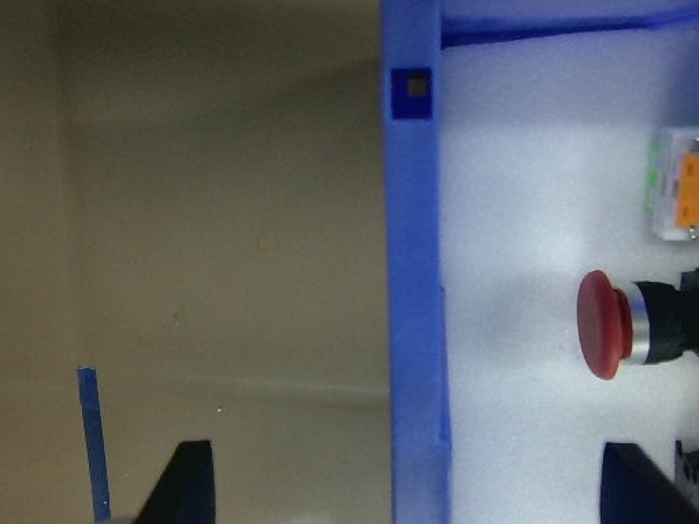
How far back from the lens is the red mushroom button at [605, 324]?
[A] 0.425 meters
[B] 0.219 meters
B
Looking at this photo, what's the depth of the surface at [177, 6]?
[A] 0.912 meters
[B] 0.262 meters
[C] 0.489 meters
B
Distance from the surface at [342, 29] to the red mushroom button at [605, 324]?
[A] 0.368 meters
[B] 0.152 meters
[C] 0.572 meters
[D] 0.236 meters
B
quick check: the surface at [660, 110] or the surface at [186, 48] closer to cam?
[A] the surface at [660, 110]
[B] the surface at [186, 48]
A
For this image, determine the depth of the surface at [201, 316].
[A] 0.117 meters
[B] 0.298 meters
[C] 0.187 meters
B
